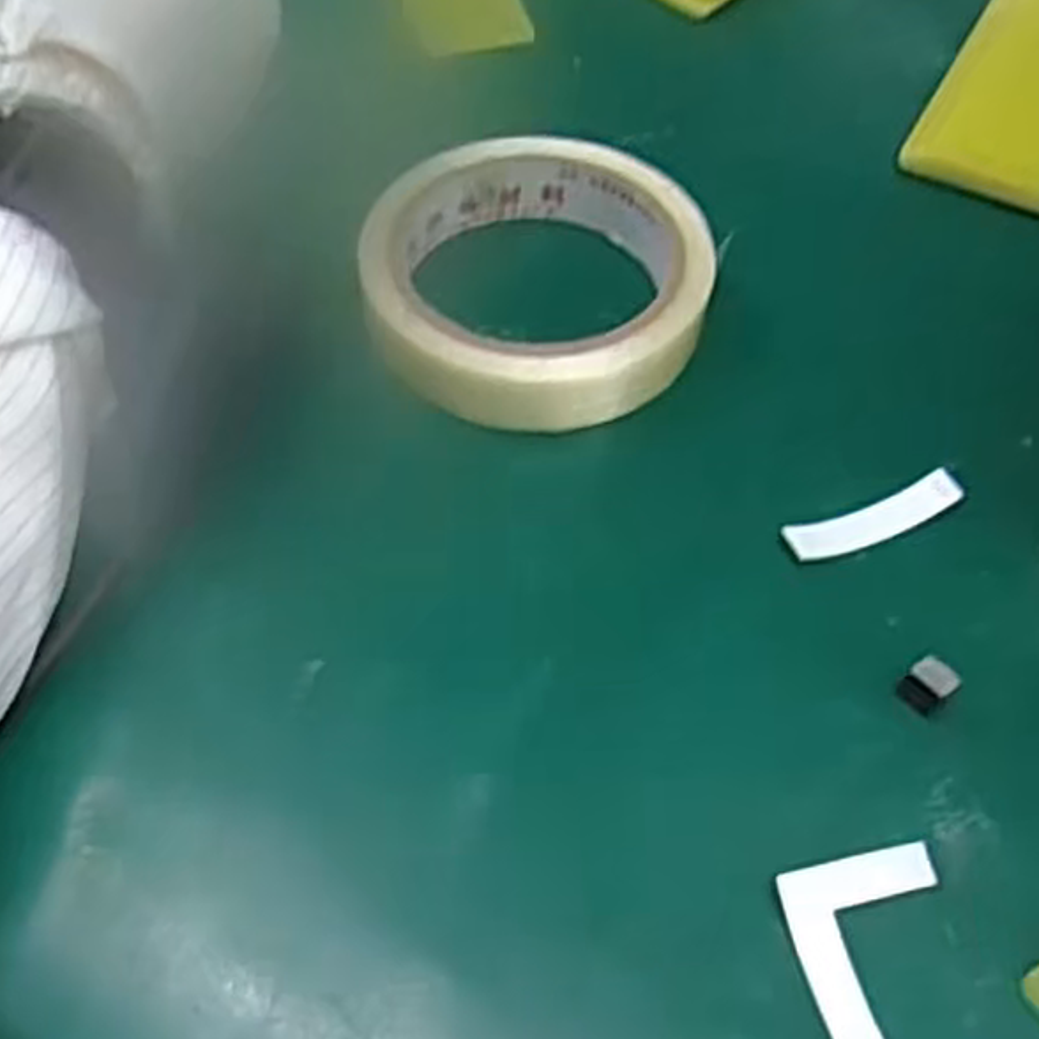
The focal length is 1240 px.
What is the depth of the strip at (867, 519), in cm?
32.2
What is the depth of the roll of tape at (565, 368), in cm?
35.4
